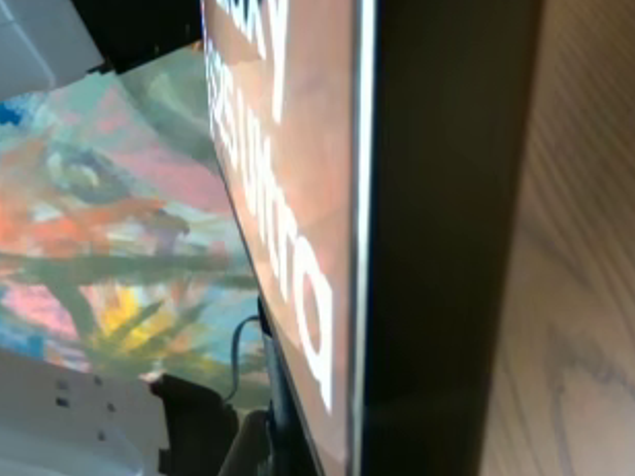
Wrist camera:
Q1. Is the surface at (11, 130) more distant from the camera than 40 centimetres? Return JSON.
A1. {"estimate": true}

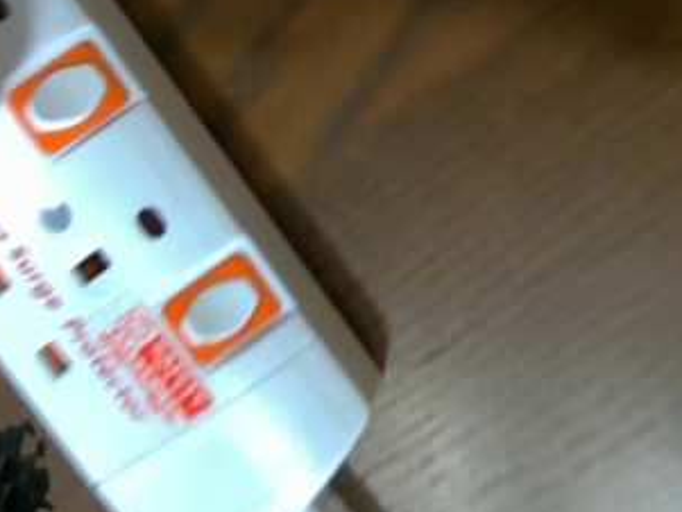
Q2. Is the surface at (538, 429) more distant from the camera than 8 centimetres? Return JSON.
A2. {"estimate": true}

